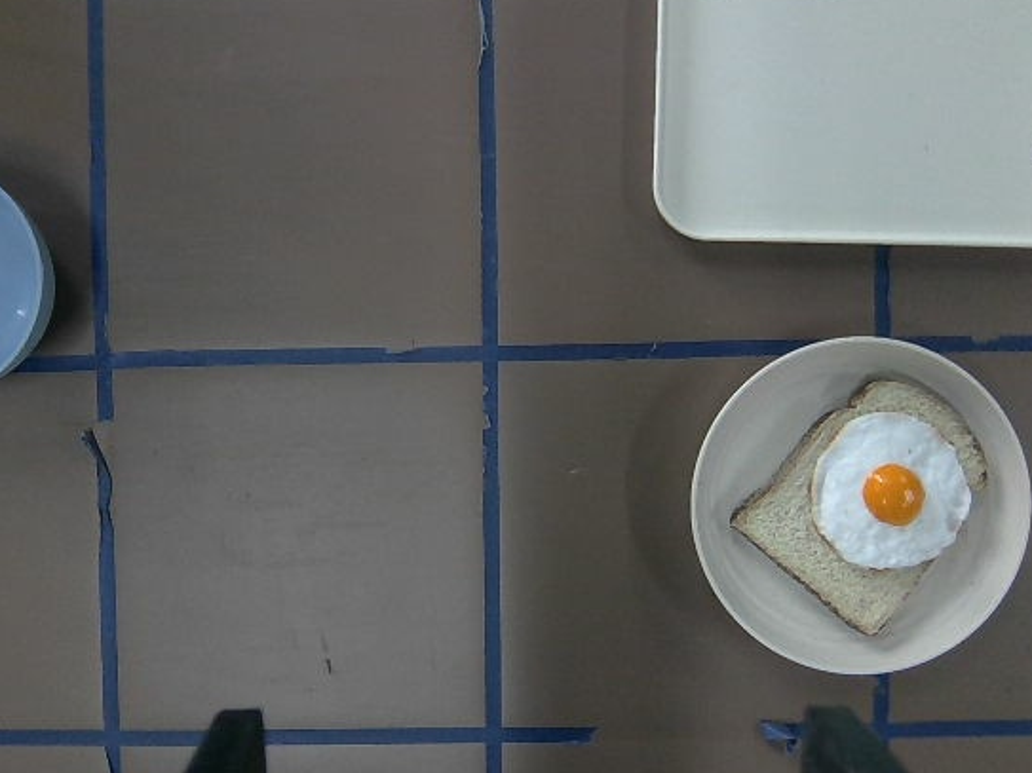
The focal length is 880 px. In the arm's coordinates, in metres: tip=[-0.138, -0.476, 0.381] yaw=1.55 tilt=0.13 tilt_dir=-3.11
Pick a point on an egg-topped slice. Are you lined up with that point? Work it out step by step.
Egg-topped slice: pixel (890, 487)
Going straight down, the gripper lands at: (488, 519)
Error right in the image ≈ 0.232 m
Error up in the image ≈ 0.018 m
Image right, in the arm's axes = (cos(yaw), sin(yaw)) = (cos(1.55), sin(1.55)) = (0.021, 1.000)
Image up, in the arm's axes = (-sin(yaw), cos(yaw)) = (-1.000, 0.021)
Move = error right × image right + error up × image up = 0.232 × (0.021, 1.000) + 0.018 × (-1.000, 0.021) = (-0.013, 0.232) m
Target = tip + move = (-0.138, -0.476) + (-0.013, 0.232) = (-0.151, -0.244) m
Distance to move = √((-0.013)² + 0.232²) = 0.232 m
Lined up (within 0.02 m)? 0.232 ≥ 0.02, so no
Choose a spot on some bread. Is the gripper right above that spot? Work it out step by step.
Bread: pixel (776, 521)
Going straight down, the gripper lands at: (488, 519)
Error right in the image ≈ 0.170 m
Error up in the image ≈ -0.001 m
Image right, in the arm's axes = (cos(yaw), sin(yaw)) = (cos(1.55), sin(1.55)) = (0.021, 1.000)
Image up, in the arm's axes = (-sin(yaw), cos(yaw)) = (-1.000, 0.021)
Move = error right × image right + error up × image up = 0.170 × (0.021, 1.000) + (-0.001) × (-1.000, 0.021) = (0.005, 0.170) m
Target = tip + move = (-0.138, -0.476) + (0.005, 0.170) = (-0.133, -0.306) m
Distance to move = √(0.005² + 0.170²) = 0.170 m
Lined up (within 0.02 m)? 0.170 ≥ 0.02, so no
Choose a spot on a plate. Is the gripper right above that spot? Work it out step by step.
Plate: pixel (808, 382)
Going straight down, the gripper lands at: (488, 519)
Error right in the image ≈ 0.193 m
Error up in the image ≈ 0.080 m
Image right, in the arm's axes = (cos(yaw), sin(yaw)) = (cos(1.55), sin(1.55)) = (0.021, 1.000)
Image up, in the arm's axes = (-sin(yaw), cos(yaw)) = (-1.000, 0.021)
Move = error right × image right + error up × image up = 0.193 × (0.021, 1.000) + 0.080 × (-1.000, 0.021) = (-0.076, 0.195) m
Target = tip + move = (-0.138, -0.476) + (-0.076, 0.195) = (-0.214, -0.281) m
Distance to move = √((-0.076)² + 0.195²) = 0.209 m
Lined up (within 0.02 m)? 0.209 ≥ 0.02, so no
